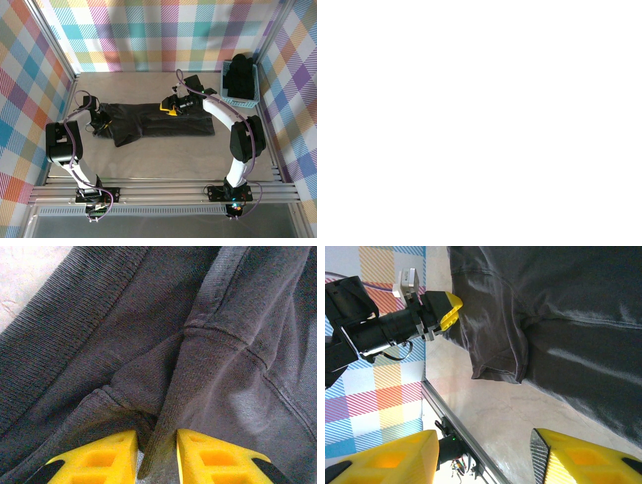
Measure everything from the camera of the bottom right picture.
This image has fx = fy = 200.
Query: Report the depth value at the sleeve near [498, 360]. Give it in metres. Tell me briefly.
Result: Approximately 0.314 m.
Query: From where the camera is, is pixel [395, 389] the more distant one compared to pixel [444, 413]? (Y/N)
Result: Y
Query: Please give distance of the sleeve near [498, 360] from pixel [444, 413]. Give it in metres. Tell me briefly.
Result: Estimated: 0.351 m.
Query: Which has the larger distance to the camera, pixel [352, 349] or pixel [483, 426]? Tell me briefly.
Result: Pixel [483, 426] is further away.
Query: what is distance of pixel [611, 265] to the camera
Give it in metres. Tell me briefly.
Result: Roughly 0.172 m.
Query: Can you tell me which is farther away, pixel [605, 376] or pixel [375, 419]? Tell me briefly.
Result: I think pixel [375, 419].
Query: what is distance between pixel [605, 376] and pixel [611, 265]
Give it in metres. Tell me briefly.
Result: Somewhere around 0.104 m.
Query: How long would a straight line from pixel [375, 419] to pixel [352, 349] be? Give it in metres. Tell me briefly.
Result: Just about 0.501 m.
